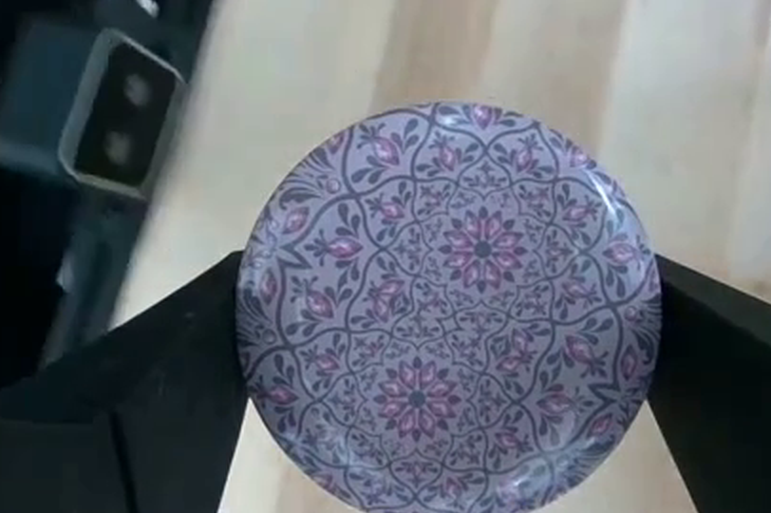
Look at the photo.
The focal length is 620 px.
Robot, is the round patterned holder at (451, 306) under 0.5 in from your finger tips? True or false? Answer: False
